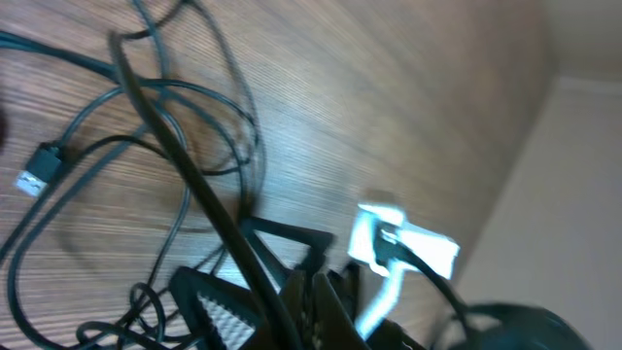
How long is the small connector @ [44, 164] physically (cm)?
My estimate is 3.0 cm.
Guess how far the small connector @ [44, 164] is from the lens. I need it in cm.
17.0 cm, roughly.
